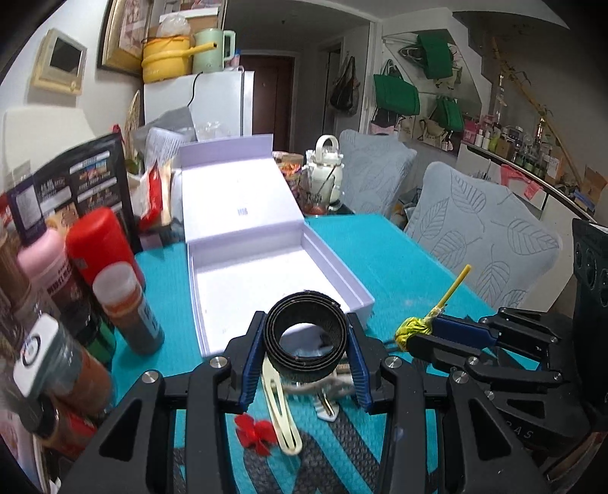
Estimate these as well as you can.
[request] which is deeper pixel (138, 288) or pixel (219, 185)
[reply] Pixel (219, 185).
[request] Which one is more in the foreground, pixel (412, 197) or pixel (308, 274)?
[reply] That's pixel (308, 274).
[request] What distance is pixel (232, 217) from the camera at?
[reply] Roughly 406mm.
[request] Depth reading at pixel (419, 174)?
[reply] It's 2027mm away.
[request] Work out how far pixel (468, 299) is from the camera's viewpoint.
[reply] 362mm or so.
